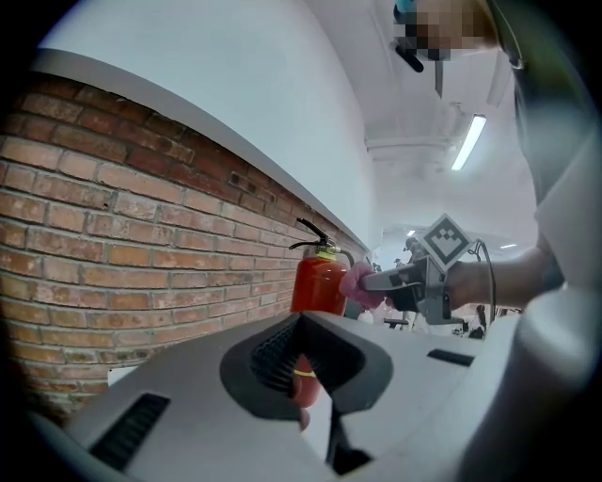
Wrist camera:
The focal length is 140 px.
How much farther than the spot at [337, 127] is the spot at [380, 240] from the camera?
About 295.4 centimeters.
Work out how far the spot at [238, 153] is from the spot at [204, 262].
About 35.7 centimeters.
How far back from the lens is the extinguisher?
About 29.2 centimeters.
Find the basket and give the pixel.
Not in view.
